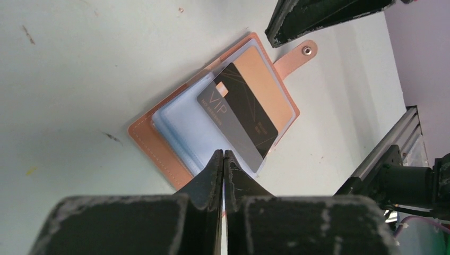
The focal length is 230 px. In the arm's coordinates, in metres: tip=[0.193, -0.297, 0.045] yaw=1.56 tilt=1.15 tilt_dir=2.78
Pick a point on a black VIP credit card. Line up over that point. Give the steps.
Black VIP credit card: at (228, 102)
Spot straight below the gripper: (203, 156)
Offset right in the picture ≈ 0.026 m
Offset up in the picture ≈ 0.045 m
Picture right, in the arm's axes = (cos(yaw), sin(yaw)) = (cos(1.56), sin(1.56)) = (0.011, 1.000)
Picture up, in the arm's axes = (-sin(yaw), cos(yaw)) = (-1.000, 0.011)
Move = offset right * picture right + offset up * picture up = 0.026 * (0.011, 1.000) + 0.045 * (-1.000, 0.011) = (-0.045, 0.026) m
New position = tip + move = (0.193, -0.297) + (-0.045, 0.026) = (0.148, -0.271) m
Distance to move = sqrt((-0.045)^2 + 0.026^2) = 0.052 m
Lined up to begin with (within 0.02 m)? 0.052 >= 0.02, so no
